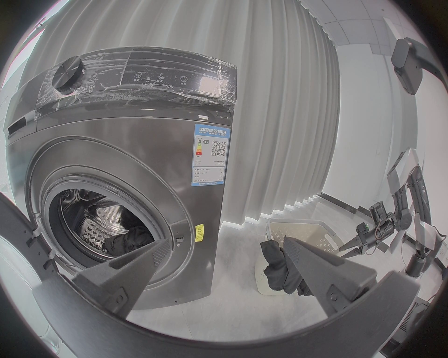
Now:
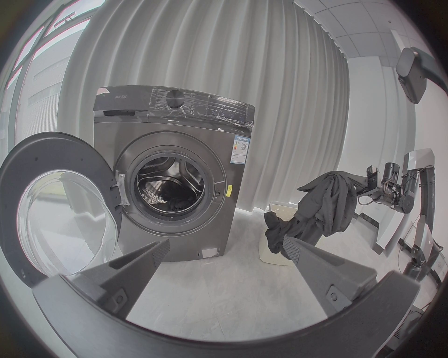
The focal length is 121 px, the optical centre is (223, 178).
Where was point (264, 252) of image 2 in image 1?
[263, 286]
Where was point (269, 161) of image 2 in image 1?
[260, 161]
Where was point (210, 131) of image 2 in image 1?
[135, 121]
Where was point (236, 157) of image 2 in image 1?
[204, 173]
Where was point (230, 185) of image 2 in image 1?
[200, 225]
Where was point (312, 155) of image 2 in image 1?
[308, 150]
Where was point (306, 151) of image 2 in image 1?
[302, 145]
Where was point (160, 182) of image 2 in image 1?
[113, 208]
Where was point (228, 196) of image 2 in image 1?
[198, 241]
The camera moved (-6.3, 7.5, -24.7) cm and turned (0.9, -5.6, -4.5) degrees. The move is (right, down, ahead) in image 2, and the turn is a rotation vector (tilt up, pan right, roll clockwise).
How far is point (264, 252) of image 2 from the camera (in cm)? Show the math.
Match in image 1: (263, 286)
Lens distortion: too large to triangulate
Estimated depth ≈ 65.9 cm
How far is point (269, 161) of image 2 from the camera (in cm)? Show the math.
Match in image 1: (260, 161)
Lens distortion: small
Without the rotation = (260, 161) rotated by (-0.9, 5.6, 4.5) degrees = (274, 166)
Shift in x = 274 − 269 = 5 px, too small to triangulate
Estimated depth ≈ 110.2 cm
